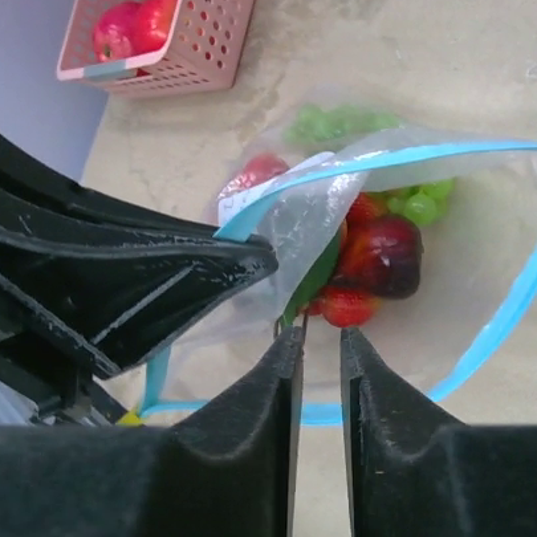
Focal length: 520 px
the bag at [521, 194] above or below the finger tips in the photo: above
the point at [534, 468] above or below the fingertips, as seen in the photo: below
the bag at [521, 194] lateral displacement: 0.123 m to the right
